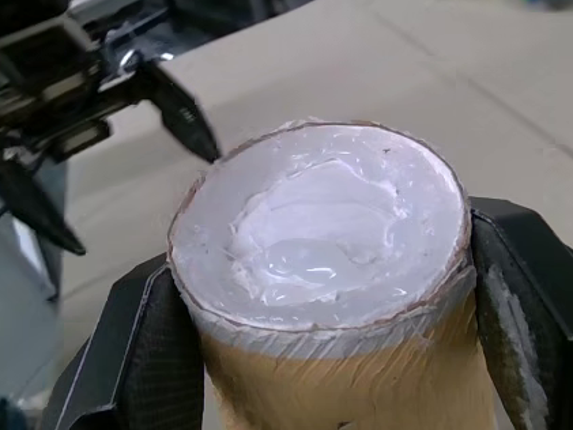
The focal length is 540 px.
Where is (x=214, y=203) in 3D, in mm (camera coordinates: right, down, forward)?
(-13, -2, 99)

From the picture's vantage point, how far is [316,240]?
0.09 metres

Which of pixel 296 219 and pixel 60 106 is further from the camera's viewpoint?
pixel 60 106

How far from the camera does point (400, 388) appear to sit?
0.254 ft

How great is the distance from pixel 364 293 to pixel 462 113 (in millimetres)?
358

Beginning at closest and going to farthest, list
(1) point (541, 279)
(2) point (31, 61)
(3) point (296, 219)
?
(1) point (541, 279)
(3) point (296, 219)
(2) point (31, 61)

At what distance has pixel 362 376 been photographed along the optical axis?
0.07m

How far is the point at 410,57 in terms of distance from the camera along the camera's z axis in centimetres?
49.5

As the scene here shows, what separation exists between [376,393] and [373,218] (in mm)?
28

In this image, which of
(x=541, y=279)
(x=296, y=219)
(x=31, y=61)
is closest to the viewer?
(x=541, y=279)

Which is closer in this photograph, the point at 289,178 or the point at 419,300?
the point at 419,300

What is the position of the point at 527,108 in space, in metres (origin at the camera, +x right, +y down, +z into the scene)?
(0.174, -0.077, 0.389)

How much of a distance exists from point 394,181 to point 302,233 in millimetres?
19

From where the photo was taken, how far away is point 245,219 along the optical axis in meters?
0.10

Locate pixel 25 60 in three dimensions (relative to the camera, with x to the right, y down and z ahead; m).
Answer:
(-0.113, -0.067, 0.229)

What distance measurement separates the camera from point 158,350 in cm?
7.7

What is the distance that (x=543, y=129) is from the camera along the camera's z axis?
14.38 inches

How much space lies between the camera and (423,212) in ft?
0.29

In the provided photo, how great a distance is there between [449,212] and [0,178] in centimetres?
20.9

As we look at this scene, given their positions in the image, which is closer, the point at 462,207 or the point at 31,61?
the point at 462,207

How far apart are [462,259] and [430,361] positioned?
0.61 inches

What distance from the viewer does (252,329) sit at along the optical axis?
0.07 meters
